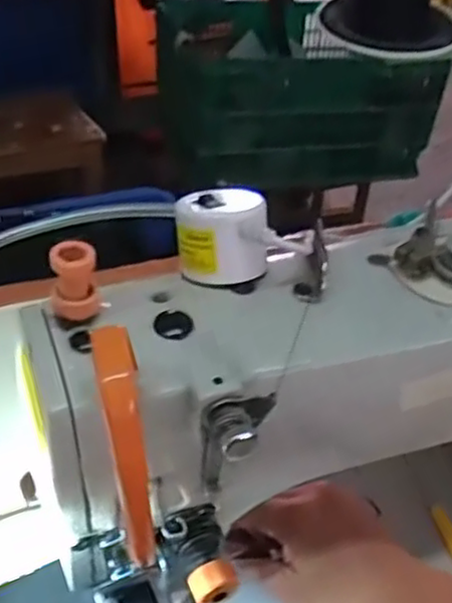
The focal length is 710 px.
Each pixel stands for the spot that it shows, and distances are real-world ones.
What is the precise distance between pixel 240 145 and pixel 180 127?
0.688ft

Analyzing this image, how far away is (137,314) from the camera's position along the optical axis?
29.5 cm

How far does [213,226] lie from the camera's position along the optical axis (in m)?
0.30

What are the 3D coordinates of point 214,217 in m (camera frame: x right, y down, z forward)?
(-0.005, -0.036, 0.302)

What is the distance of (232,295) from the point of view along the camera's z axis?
12.18 inches

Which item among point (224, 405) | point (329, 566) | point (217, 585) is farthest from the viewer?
point (329, 566)

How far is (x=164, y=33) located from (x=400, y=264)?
1.52 metres

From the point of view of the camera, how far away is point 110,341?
244 millimetres

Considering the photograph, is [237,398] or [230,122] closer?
[237,398]

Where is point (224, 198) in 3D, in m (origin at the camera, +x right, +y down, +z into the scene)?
(0.000, -0.046, 0.313)

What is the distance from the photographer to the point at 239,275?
1.013ft

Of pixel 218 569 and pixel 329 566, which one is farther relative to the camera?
pixel 329 566

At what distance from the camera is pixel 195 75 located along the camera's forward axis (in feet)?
5.05

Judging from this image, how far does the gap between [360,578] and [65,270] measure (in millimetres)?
243

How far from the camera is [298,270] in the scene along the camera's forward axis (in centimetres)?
32.2

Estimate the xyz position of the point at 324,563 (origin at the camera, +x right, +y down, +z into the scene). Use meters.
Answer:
(0.056, 0.148, 0.392)

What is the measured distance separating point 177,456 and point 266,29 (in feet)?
5.56

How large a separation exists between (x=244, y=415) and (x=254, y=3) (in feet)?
5.61

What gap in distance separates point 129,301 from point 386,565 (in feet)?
0.70

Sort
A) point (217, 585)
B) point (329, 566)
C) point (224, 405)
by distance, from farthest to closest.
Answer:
point (329, 566) → point (217, 585) → point (224, 405)

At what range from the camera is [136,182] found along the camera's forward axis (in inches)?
88.33

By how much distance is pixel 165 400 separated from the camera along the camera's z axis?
272 millimetres

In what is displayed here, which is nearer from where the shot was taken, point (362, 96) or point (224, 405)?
point (224, 405)
